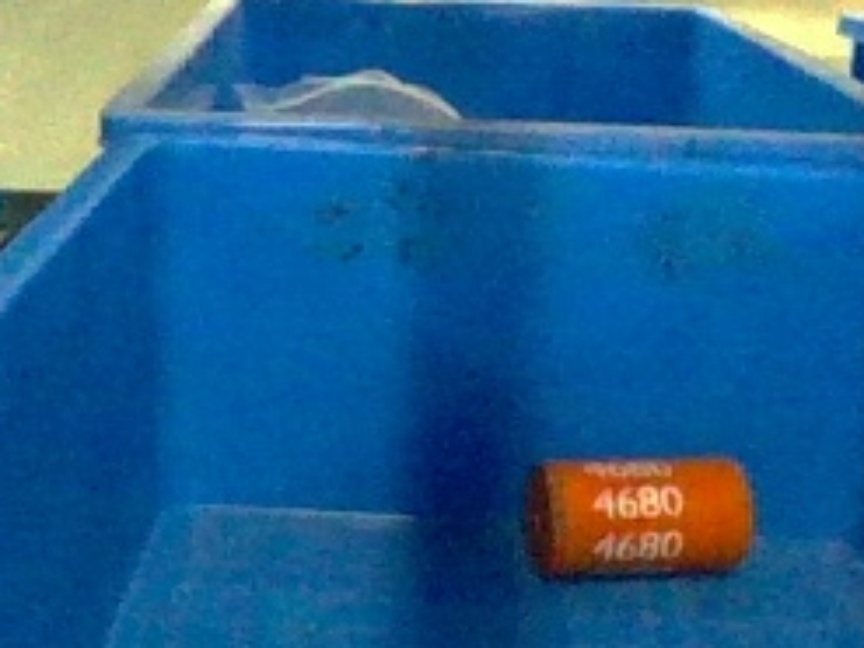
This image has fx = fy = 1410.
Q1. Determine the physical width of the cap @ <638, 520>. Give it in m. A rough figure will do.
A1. around 0.04 m

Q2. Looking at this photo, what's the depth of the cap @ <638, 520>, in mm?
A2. around 527 mm

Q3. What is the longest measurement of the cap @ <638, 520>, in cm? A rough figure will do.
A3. around 8 cm

